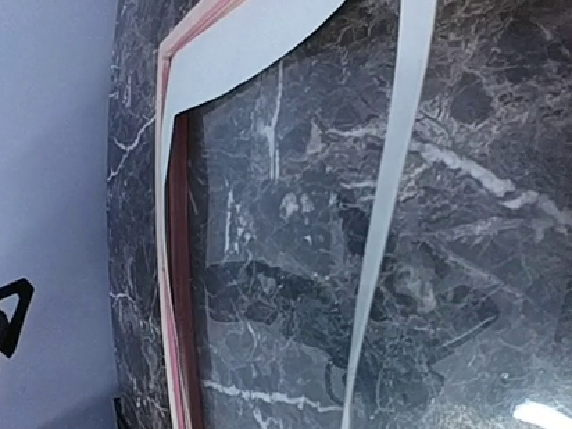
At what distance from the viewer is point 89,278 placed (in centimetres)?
67.7

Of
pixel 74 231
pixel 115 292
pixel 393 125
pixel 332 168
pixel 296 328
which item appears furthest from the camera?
pixel 74 231

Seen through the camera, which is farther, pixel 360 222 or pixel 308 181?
pixel 308 181

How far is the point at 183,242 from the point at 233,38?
0.16 meters

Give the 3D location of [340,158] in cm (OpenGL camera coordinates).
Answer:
(2.2, 2.3, -19.5)

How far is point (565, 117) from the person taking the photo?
0.363 feet

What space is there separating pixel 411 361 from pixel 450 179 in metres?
0.07

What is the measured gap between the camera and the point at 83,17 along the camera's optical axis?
65.7 cm

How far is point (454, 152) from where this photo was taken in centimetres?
14.5

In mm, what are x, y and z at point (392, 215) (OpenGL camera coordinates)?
(39, 0, -170)

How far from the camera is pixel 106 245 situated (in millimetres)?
690

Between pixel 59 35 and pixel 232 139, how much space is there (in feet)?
1.73

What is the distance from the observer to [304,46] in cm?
21.7

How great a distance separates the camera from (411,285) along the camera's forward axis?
0.16 metres

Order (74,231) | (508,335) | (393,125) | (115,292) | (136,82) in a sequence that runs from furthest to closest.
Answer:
1. (74,231)
2. (115,292)
3. (136,82)
4. (393,125)
5. (508,335)

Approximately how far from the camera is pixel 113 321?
64.7 centimetres

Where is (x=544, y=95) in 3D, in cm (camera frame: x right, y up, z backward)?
(7.1, 3.5, -11.6)

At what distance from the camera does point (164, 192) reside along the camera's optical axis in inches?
14.25

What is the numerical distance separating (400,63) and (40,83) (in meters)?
0.64

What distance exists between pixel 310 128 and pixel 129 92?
15.23 inches

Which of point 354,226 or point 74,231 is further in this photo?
point 74,231

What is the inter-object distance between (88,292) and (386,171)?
621 mm

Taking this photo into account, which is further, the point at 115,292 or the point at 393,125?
the point at 115,292
